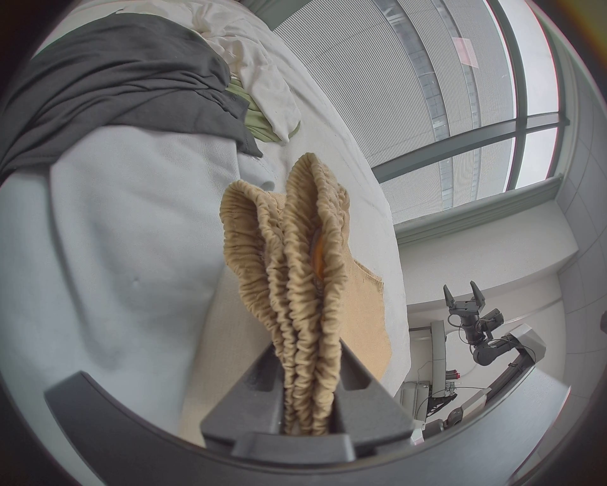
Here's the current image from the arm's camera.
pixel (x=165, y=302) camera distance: 0.074 m.
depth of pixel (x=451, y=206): 1.421 m.
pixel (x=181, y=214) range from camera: 0.091 m.
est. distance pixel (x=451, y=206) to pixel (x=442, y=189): 0.312 m.
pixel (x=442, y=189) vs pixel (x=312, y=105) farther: Pixel (x=442, y=189).
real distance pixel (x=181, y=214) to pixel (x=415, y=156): 1.617 m.
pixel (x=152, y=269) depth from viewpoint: 0.071 m.
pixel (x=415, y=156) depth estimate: 1.114 m.
